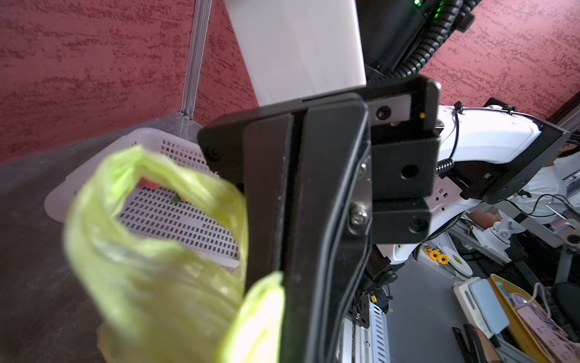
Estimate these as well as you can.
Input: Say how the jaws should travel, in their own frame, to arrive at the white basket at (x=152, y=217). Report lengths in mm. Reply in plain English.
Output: You'd move 290 millimetres left, 176 millimetres down and 293 millimetres forward.
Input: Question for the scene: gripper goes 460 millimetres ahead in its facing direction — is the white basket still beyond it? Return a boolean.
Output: false
